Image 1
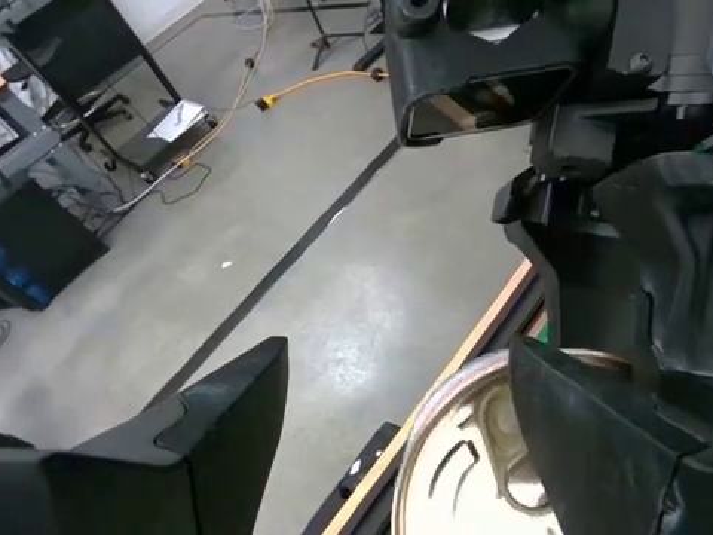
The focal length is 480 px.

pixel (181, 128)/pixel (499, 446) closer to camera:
pixel (499, 446)
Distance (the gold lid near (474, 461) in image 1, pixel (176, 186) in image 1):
8.9 feet
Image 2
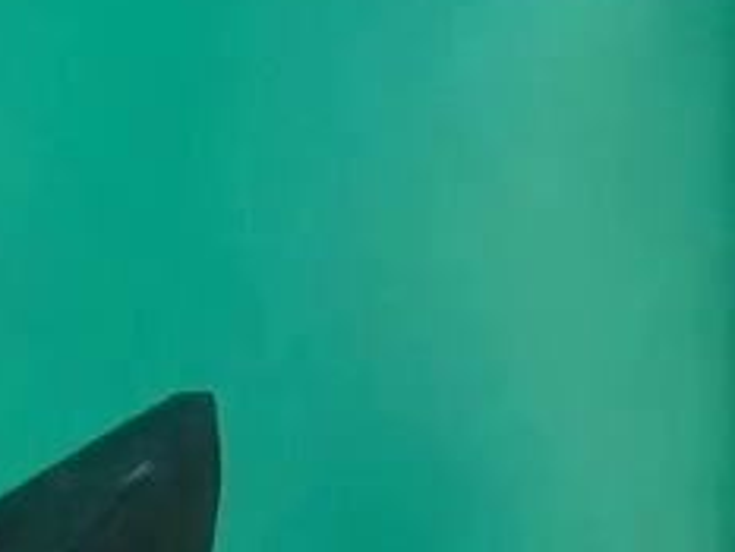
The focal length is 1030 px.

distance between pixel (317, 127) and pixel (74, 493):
0.9 feet
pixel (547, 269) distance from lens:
1.1 feet
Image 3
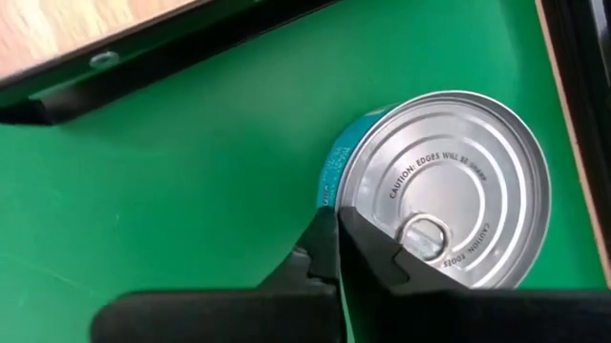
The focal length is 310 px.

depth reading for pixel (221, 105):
0.4 feet
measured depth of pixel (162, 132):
0.4 feet
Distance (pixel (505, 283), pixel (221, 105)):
0.4 feet
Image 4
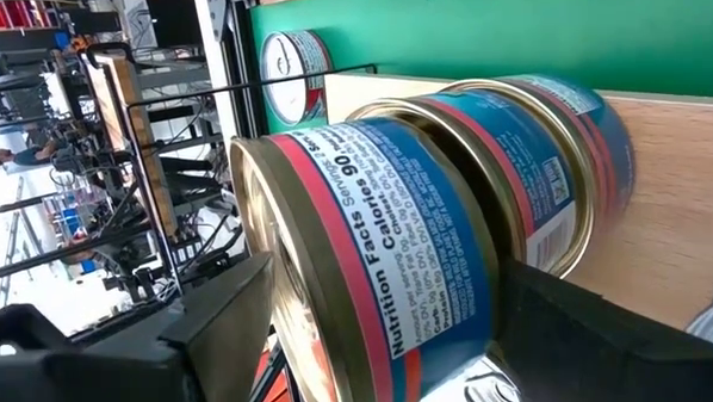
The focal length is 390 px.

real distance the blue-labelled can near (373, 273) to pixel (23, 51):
11.1 feet
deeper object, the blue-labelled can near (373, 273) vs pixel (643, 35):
pixel (643, 35)
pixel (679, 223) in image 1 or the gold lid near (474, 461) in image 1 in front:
pixel (679, 223) in image 1
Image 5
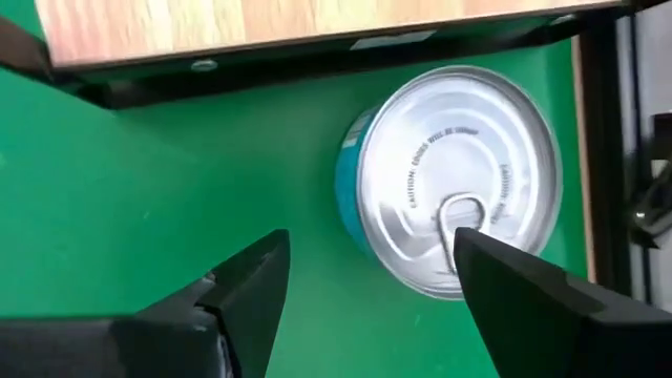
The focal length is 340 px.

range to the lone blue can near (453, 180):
0.4 feet
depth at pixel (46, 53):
0.3 feet
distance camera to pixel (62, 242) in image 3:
0.4 feet
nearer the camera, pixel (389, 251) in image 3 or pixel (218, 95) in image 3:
pixel (389, 251) in image 3
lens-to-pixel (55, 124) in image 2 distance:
1.2 feet
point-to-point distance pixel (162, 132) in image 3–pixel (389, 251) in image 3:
0.3 feet
